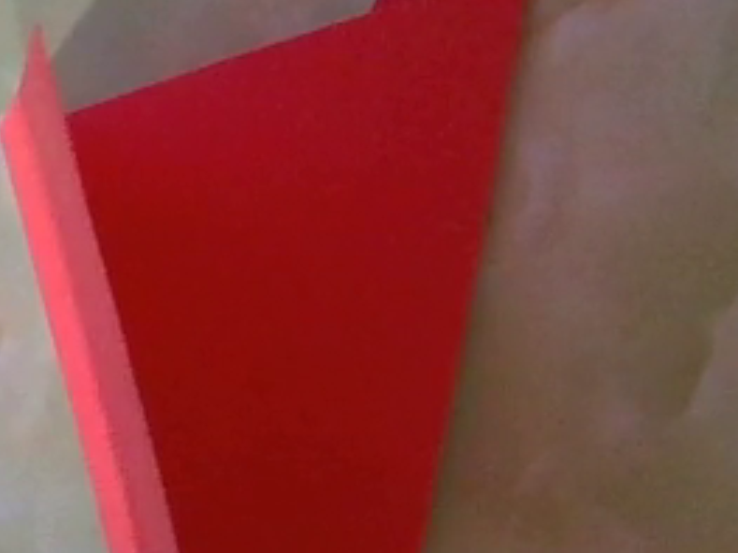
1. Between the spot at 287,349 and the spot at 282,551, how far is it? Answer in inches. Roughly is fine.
1
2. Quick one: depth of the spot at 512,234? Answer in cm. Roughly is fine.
11
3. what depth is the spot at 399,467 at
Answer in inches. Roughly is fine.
5
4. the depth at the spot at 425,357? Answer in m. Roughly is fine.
0.12
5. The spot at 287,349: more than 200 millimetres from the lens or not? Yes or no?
no
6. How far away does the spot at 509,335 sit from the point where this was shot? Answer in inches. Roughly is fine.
4
